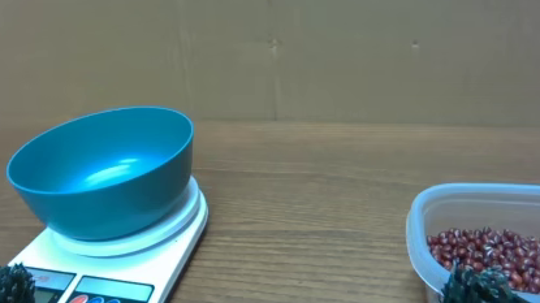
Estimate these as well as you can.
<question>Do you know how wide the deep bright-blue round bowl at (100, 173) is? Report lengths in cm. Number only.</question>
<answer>14</answer>
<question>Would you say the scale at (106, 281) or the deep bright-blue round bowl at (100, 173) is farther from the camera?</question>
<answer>deep bright-blue round bowl</answer>
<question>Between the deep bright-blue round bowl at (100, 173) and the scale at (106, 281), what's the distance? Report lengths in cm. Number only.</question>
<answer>14</answer>
